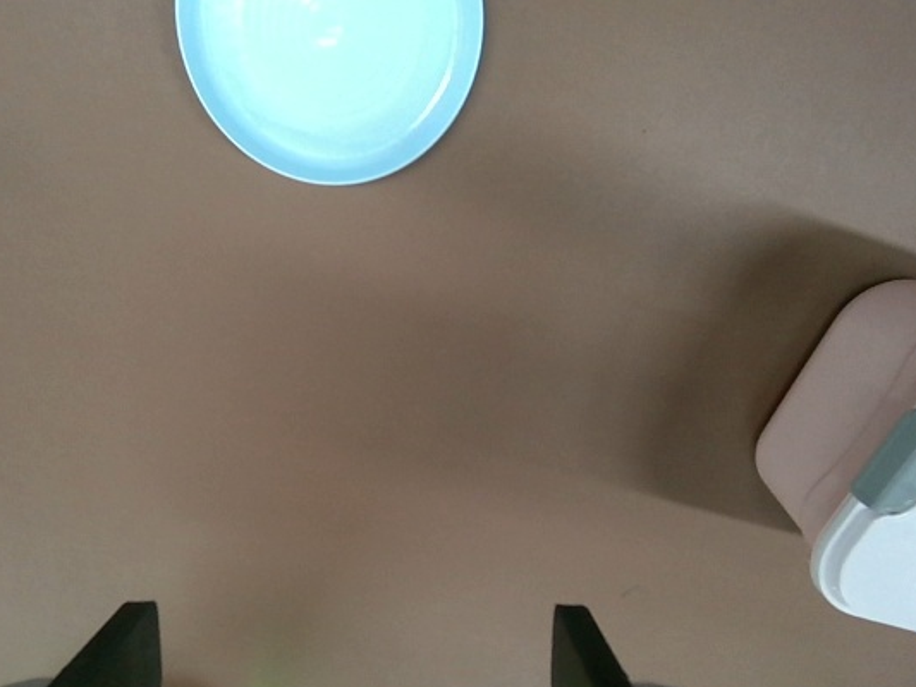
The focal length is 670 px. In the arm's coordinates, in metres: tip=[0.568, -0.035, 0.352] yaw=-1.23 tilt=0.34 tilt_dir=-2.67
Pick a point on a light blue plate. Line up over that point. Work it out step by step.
Light blue plate: pixel (332, 72)
Spot straight below the gripper: (358, 273)
Error right in the picture ≈ -0.011 m
Error up in the picture ≈ 0.134 m
Picture right, in the arm's axes = (cos(yaw), sin(yaw)) = (cos(-1.23), sin(-1.23)) = (0.334, -0.942)
Picture up, in the arm's axes = (-sin(yaw), cos(yaw)) = (0.942, 0.334)
Move = error right × picture right + error up × picture up = -0.011 × (0.334, -0.942) + 0.134 × (0.942, 0.334) = (0.123, 0.055) m
Target = tip + move = (0.568, -0.035) + (0.123, 0.055) = (0.691, 0.020) m
Length of the move = √(0.123² + 0.055²) = 0.135 m
Already lined up (within 0.02 m)? 0.135 ≥ 0.02, so no
